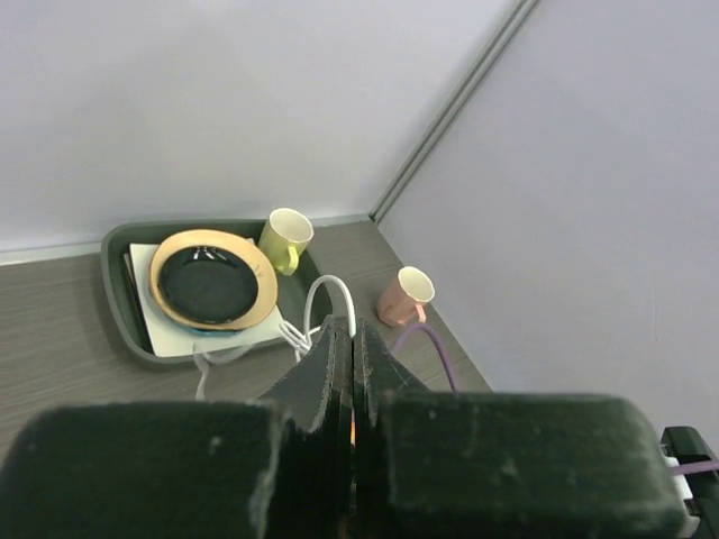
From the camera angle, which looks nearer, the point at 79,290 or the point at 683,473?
the point at 683,473

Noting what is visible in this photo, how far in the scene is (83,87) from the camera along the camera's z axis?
52.6cm

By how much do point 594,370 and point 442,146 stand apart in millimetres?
557

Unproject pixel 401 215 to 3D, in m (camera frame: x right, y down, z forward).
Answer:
(0.102, -0.142, 1.104)

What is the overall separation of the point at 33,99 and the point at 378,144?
0.602 m

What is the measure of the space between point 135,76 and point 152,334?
1.120 ft

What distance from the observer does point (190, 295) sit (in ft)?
2.178

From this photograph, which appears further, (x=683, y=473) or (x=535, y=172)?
(x=535, y=172)

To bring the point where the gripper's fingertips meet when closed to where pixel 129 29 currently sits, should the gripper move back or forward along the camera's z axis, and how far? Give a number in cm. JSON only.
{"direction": "forward", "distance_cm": 35.5}

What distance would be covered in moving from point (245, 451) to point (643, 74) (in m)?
0.873

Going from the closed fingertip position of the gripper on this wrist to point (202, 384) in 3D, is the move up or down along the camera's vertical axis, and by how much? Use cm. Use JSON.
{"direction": "down", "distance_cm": 14.8}

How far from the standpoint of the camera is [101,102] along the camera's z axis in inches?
21.70

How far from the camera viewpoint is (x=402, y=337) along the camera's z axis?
881 millimetres

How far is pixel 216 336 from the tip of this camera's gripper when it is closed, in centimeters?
56.0

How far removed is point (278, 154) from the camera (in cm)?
79.7

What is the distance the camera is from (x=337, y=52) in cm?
69.1

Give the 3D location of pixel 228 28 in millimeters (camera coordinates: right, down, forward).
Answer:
(-171, -315, 567)

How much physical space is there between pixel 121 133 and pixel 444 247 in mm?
685

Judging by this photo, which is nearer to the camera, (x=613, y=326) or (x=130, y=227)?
(x=130, y=227)

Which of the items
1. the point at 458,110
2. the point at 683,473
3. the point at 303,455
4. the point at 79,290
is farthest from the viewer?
the point at 458,110

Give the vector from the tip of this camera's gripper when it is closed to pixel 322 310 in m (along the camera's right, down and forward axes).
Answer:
(-0.065, 0.051, 0.648)

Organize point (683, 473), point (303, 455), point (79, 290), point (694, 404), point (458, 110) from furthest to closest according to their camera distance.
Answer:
point (458, 110), point (694, 404), point (79, 290), point (683, 473), point (303, 455)

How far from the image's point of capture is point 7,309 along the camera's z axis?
585 millimetres

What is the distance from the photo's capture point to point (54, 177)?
0.595 meters

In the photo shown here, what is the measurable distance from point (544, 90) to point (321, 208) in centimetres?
51.2

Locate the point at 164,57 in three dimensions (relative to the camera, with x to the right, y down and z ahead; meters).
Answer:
(-0.247, -0.270, 0.550)

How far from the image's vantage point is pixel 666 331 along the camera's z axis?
72.4cm
